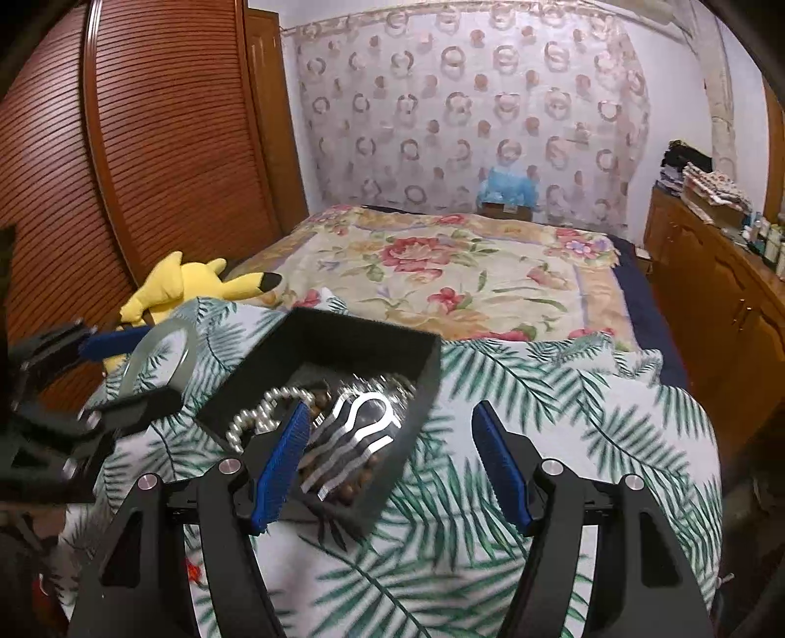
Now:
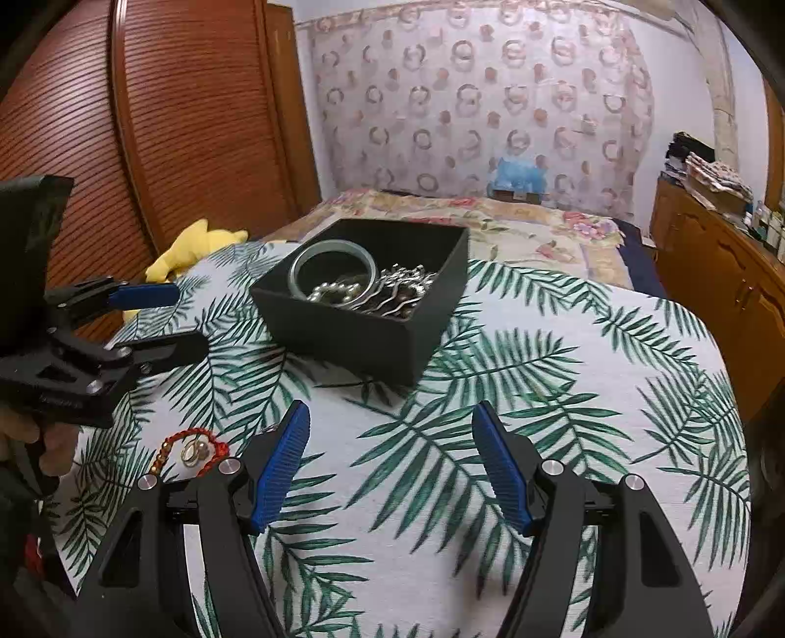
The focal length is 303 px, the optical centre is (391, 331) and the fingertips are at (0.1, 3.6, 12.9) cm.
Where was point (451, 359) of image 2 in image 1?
[412, 499]
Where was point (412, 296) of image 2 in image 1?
[374, 417]
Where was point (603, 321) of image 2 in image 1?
[592, 433]
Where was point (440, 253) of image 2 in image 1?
[410, 365]
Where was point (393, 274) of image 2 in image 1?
[354, 386]
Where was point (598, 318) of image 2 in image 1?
[587, 429]
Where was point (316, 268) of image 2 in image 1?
[266, 384]
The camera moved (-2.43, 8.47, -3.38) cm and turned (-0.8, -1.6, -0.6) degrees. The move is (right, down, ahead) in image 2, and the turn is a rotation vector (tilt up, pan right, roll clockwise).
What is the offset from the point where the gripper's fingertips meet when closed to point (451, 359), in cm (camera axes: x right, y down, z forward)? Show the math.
Match in image 1: (412, 499)
Lens distortion: too large to triangulate
Estimated depth ≈ 20.5 cm
Right of the camera = (x - centre x) * depth / focal length = (451 - 391) * 20.5 / 303 = 4.1 cm
Down from the camera = (y - centre y) * depth / focal length = (359 - 331) * 20.5 / 303 = 1.9 cm
From the fingertips = (right, down, depth) - fingertips = (4.1, 1.9, 20.5) - (0.1, 3.6, 12.9) = (4.0, -1.7, 7.6) cm
Is that point where the fingertips would close? no
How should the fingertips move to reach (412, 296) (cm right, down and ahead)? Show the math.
Match in image 1: (374, 417)
Lens distortion: small
With the camera's turn undone = (374, 417) rotated by (0.8, 1.6, 0.6) degrees = (382, 412)
Shift in y = 412 - 296 = 116 px
Pixels from centre = 412 - 331 = 81 px
Depth = (focal length * move down - pixels from centre * move ahead) / shift = (303 * 8.47 - 81 * (-3.38)) / 116 = (2566.41 - (-273.78)) / 116 = 2840.19 / 116 = 24.5 cm
Right of the camera = (x - centre x) * depth / focal length = (412 - 391) * 24.5 / 303 = 1.7 cm
Down from the camera = (y - centre y) * depth / focal length = (296 - 331) * 24.5 / 303 = -2.8 cm
From the fingertips = (right, down, depth) - fingertips = (1.7, -2.8, 24.5) - (0.1, 3.6, 12.9) = (1.6, -6.4, 11.6) cm
Is that point where the fingertips would close? no
